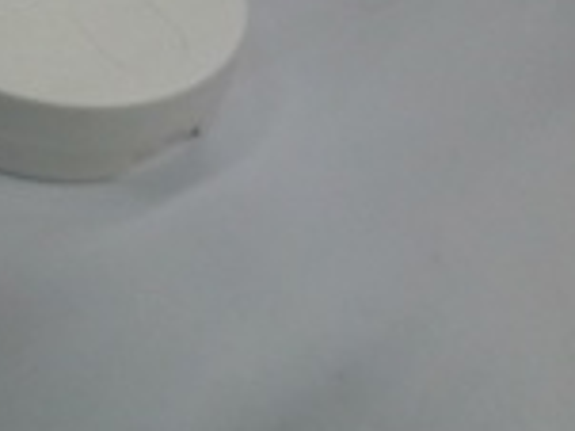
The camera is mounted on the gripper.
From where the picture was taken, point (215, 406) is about 19.9 centimeters away.
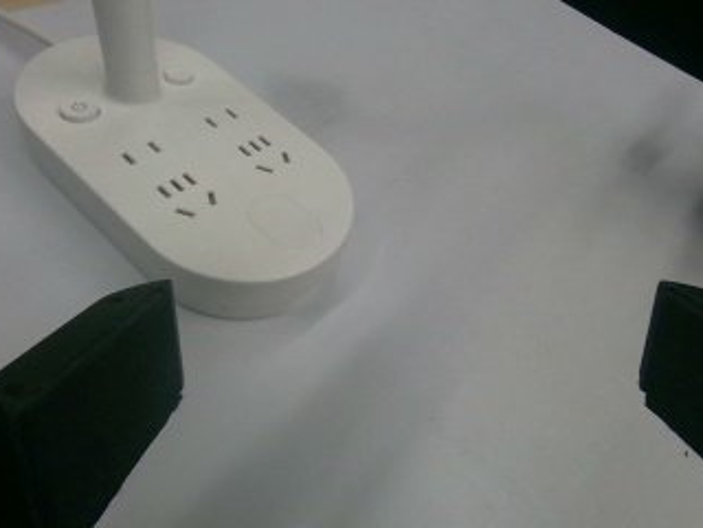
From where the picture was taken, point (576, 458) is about 21.1 centimeters away.
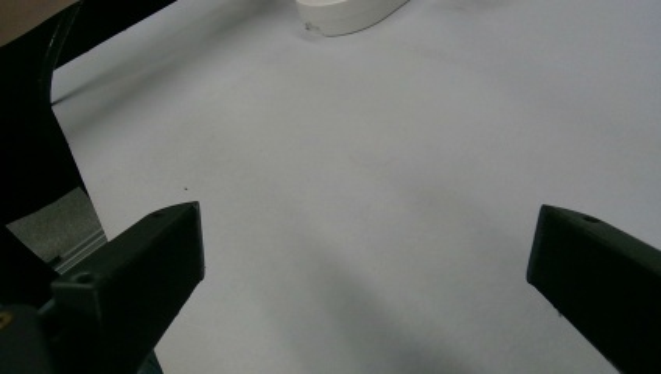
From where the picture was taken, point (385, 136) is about 21.6 centimeters away.
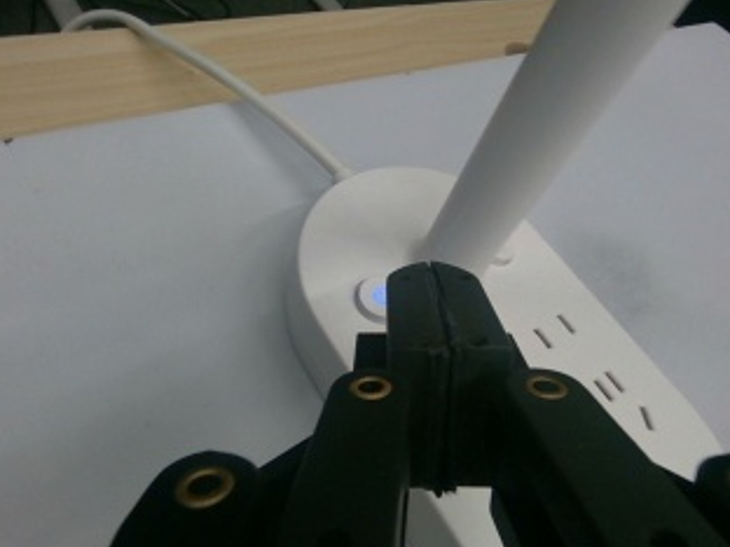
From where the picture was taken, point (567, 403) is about 6.7 centimeters away.
